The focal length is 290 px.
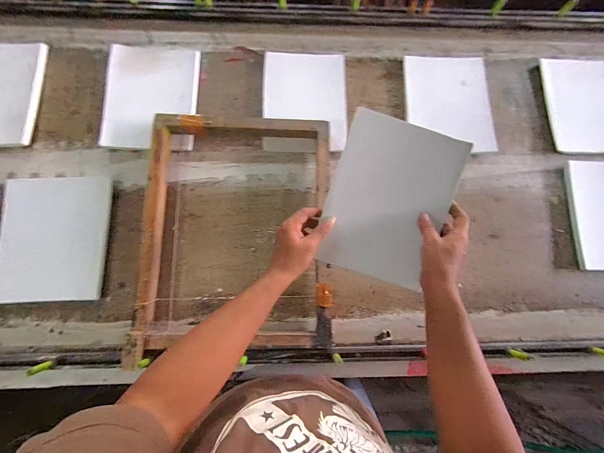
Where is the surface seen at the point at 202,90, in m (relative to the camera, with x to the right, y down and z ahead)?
(-0.245, -0.335, 0.702)

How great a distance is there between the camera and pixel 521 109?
72.1 centimetres

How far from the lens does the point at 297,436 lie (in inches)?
13.12

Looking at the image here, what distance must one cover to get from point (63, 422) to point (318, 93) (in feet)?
2.319

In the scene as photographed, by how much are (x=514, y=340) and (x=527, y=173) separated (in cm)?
39.7

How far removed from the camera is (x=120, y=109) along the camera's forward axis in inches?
25.75

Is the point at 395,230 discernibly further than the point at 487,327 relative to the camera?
No

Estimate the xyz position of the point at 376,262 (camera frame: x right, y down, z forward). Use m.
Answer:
(0.138, 0.068, 0.535)

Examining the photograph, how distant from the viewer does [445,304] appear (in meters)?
0.426

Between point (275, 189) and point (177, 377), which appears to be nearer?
point (177, 377)

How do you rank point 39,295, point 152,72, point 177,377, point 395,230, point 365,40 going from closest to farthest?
point 177,377, point 395,230, point 39,295, point 152,72, point 365,40

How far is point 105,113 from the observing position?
650 mm

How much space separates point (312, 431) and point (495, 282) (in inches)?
21.81

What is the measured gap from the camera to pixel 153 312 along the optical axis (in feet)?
1.951

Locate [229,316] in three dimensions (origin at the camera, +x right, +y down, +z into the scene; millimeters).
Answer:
(-102, 126, 402)

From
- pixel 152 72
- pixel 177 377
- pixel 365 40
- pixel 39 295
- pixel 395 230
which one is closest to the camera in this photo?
pixel 177 377

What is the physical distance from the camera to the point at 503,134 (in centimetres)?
72.9

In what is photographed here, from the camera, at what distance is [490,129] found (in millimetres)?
686

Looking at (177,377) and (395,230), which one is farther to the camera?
(395,230)

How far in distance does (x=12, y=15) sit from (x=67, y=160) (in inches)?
15.44

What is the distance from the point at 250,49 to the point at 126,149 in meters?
0.393

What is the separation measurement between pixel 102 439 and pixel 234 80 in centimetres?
71.4

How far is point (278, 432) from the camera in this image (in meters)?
0.333
